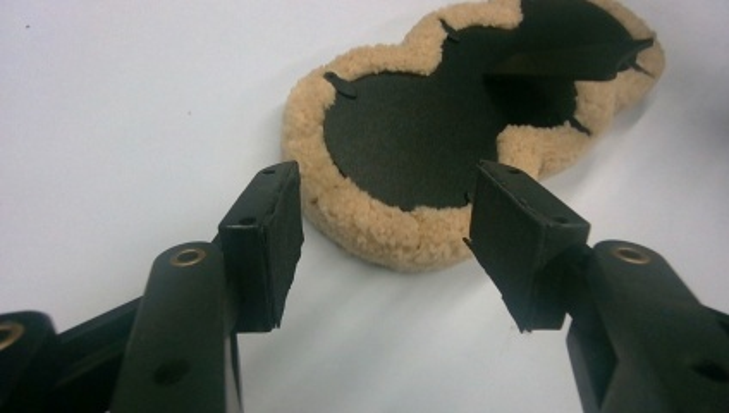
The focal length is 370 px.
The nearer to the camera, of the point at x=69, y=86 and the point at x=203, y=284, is the point at x=203, y=284.
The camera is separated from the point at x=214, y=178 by 0.19 meters.
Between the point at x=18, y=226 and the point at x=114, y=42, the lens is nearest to the point at x=18, y=226.
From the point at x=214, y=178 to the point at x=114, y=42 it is 0.12 meters.
